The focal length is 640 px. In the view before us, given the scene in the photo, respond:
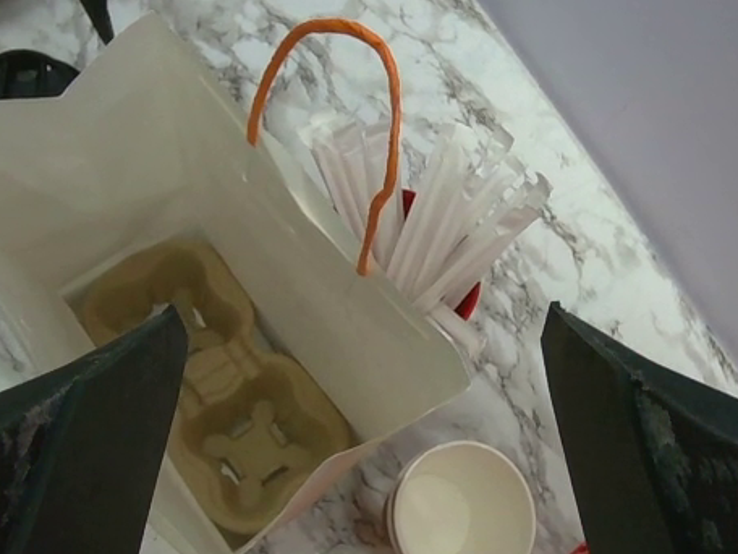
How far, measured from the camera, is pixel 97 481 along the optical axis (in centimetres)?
10.9

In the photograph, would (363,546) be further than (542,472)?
No

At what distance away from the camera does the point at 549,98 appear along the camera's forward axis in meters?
0.654

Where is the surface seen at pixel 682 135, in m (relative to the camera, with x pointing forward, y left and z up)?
(0.535, -0.271, 0.123)

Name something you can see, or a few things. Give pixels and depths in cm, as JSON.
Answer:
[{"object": "tray", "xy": [225, 381], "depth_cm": 43.9}]

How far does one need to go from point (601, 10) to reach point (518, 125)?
0.130 meters

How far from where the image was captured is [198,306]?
496 millimetres

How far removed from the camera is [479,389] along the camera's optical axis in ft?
1.718

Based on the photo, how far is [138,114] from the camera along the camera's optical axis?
1.023ft

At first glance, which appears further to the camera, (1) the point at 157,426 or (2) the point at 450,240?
(2) the point at 450,240

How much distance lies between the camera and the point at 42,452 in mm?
92

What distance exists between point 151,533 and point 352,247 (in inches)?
11.79

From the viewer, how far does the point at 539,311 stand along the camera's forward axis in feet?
1.835

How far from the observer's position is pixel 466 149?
346 millimetres

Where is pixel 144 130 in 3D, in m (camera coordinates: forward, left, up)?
(0.326, 0.115, 0.075)

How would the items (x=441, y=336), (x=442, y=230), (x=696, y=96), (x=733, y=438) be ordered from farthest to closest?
1. (x=696, y=96)
2. (x=442, y=230)
3. (x=441, y=336)
4. (x=733, y=438)

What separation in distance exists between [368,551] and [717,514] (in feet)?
1.407

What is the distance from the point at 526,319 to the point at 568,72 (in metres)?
0.258
